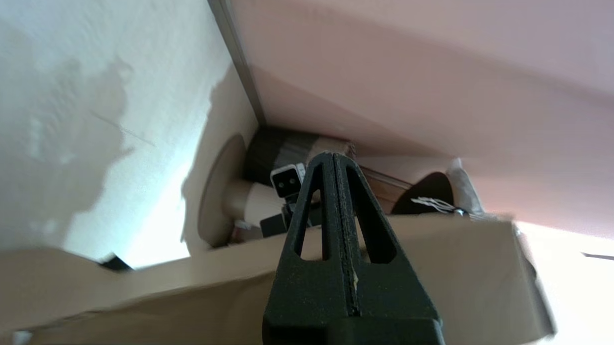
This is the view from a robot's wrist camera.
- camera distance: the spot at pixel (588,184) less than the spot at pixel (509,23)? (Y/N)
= N
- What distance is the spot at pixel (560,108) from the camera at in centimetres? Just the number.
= 62.4
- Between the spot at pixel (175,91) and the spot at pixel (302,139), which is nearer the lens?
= spot at pixel (175,91)
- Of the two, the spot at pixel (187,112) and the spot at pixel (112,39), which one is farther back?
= spot at pixel (187,112)
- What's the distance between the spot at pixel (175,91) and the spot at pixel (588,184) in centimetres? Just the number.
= 104.6
